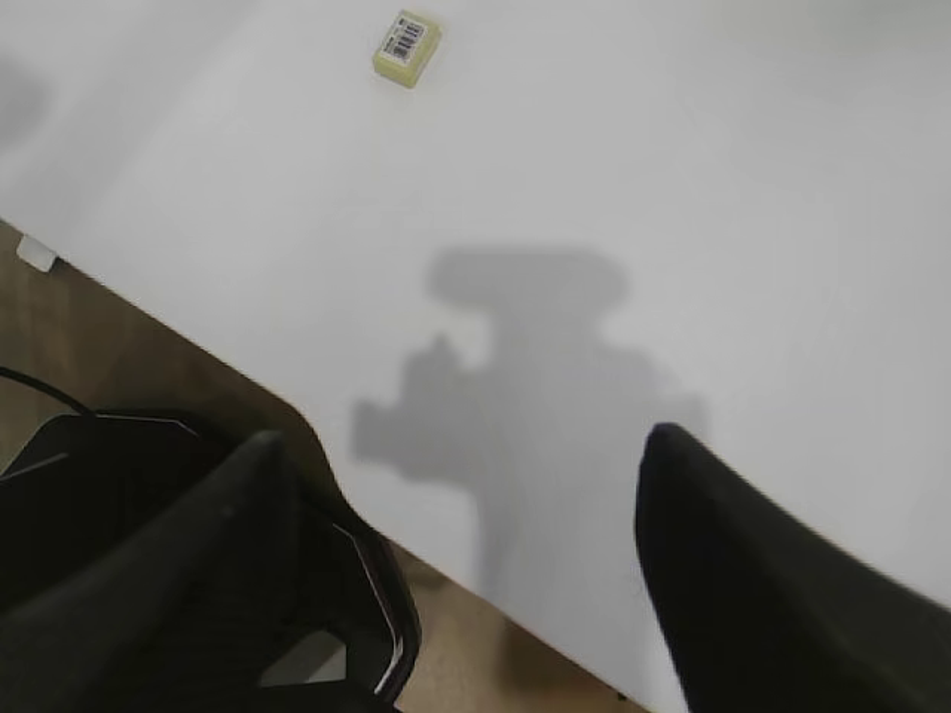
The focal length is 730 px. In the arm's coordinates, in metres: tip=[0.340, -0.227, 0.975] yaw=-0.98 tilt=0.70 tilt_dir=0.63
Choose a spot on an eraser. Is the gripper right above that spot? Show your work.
Eraser: pixel (404, 45)
Spot straight below the gripper: (475, 513)
Error right in the picture ≈ -0.032 m
Error up in the picture ≈ 0.216 m
Picture right, in the arm's axes = (cos(yaw), sin(yaw)) = (cos(-0.98), sin(-0.98)) = (0.557, -0.830)
Picture up, in the arm's axes = (-sin(yaw), cos(yaw)) = (0.830, 0.557)
Move = error right * picture right + error up * picture up = -0.032 * (0.557, -0.830) + 0.216 * (0.830, 0.557) = (0.161, 0.147) m
Target = tip + move = (0.340, -0.227) + (0.161, 0.147) = (0.501, -0.080) m
Length of the move = sqrt(0.161^2 + 0.147^2) = 0.218 m
Lined up (within 0.02 m)? 0.218 >= 0.02, so no
